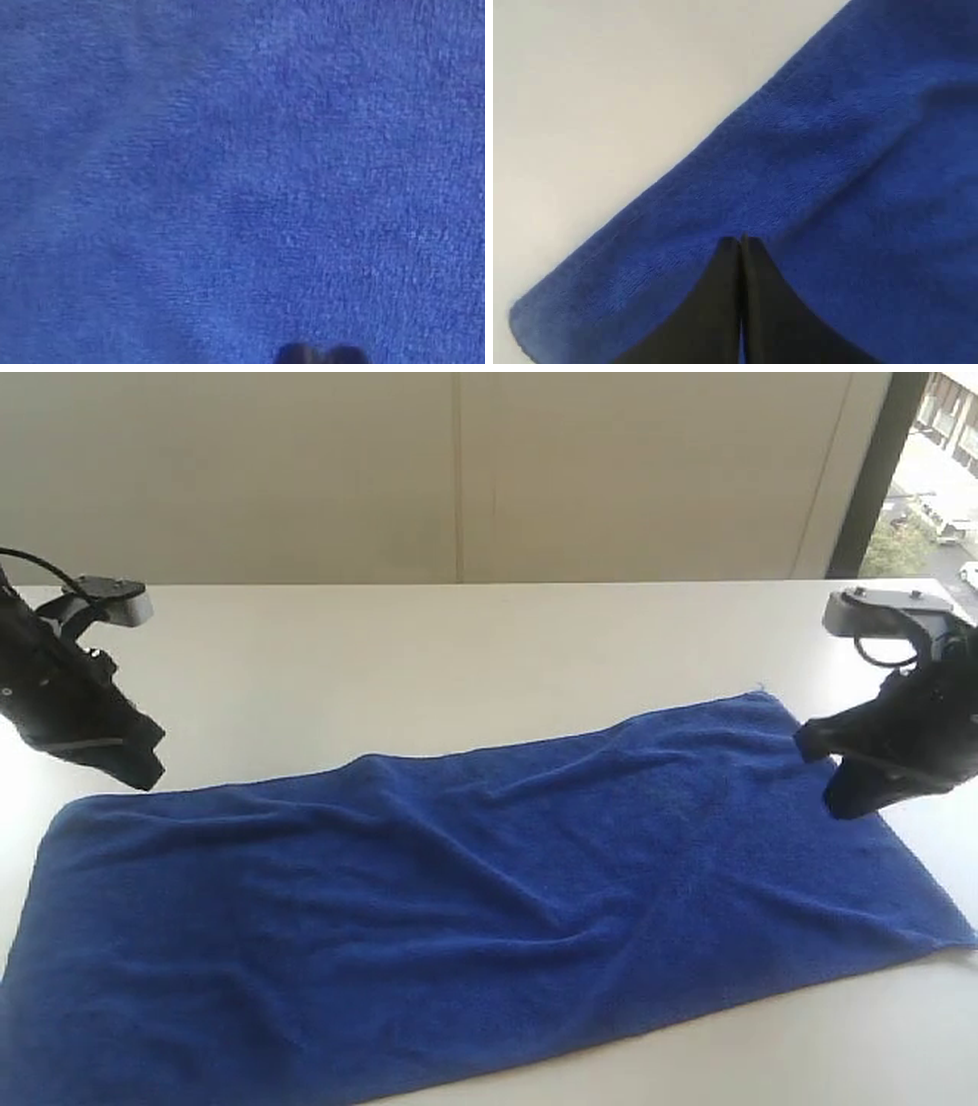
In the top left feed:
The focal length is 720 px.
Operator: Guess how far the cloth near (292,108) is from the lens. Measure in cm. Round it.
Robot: The camera is 19 cm from the cloth near (292,108).
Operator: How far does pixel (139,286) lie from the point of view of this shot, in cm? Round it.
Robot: Depth: 21 cm.
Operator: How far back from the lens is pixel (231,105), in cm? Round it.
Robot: It's about 20 cm away.
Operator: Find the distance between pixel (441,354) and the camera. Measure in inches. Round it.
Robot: Roughly 7 in.
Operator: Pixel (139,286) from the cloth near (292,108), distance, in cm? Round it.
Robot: ~7 cm
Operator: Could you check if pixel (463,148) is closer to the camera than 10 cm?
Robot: No.
